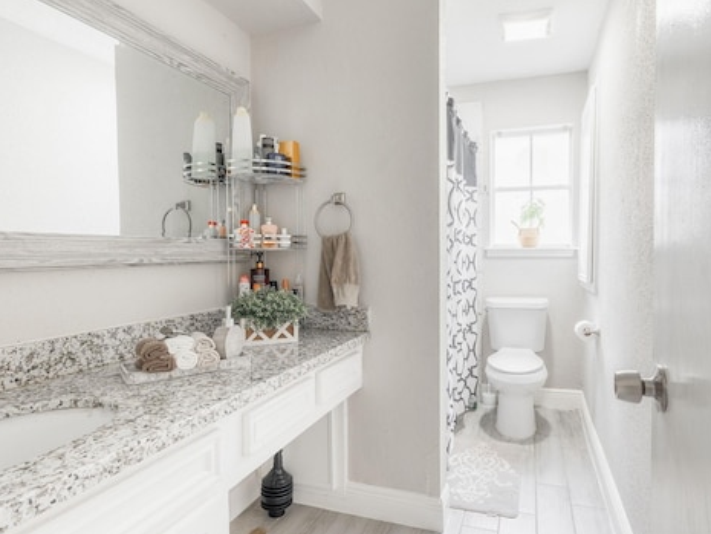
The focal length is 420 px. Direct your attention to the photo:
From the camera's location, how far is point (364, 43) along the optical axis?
1.82 meters

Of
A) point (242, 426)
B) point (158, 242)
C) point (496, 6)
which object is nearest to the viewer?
point (242, 426)

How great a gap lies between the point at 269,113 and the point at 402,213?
805mm

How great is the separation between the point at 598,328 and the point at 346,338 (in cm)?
140

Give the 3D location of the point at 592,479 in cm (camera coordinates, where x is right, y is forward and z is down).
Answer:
(122, 201, 109)

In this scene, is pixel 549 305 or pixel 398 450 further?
pixel 549 305

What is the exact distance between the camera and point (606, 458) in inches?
74.1

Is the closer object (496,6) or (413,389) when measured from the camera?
(413,389)

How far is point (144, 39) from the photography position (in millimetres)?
1530

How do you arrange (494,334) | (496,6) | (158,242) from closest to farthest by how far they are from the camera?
(158,242) < (496,6) < (494,334)

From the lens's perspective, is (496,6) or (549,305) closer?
(496,6)

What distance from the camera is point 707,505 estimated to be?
1.49 ft

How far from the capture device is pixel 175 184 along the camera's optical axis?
1.66 m

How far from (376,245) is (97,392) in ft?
3.61

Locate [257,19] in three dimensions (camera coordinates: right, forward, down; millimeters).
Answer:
(-414, 1896, -1079)

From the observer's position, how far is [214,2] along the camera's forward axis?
1798mm

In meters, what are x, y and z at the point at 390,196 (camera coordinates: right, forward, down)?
(0.16, 1.79, -0.30)

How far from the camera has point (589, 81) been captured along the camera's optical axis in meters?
2.74

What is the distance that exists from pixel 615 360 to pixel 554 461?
84cm

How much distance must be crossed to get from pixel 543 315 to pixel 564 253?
0.50m

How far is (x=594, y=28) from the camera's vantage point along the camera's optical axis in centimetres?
231

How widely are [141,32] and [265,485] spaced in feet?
6.02

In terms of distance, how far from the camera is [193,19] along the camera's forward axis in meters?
1.74
